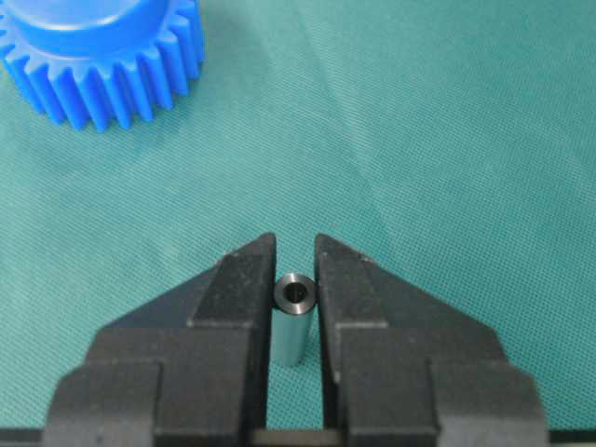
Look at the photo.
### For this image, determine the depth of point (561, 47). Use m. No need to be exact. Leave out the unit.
0.27

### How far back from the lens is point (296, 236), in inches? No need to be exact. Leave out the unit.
9

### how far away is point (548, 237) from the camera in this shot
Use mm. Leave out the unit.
220

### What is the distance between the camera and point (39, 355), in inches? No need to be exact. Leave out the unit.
8

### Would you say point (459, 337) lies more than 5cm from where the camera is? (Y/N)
Y

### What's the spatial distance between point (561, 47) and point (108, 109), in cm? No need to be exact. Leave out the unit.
19

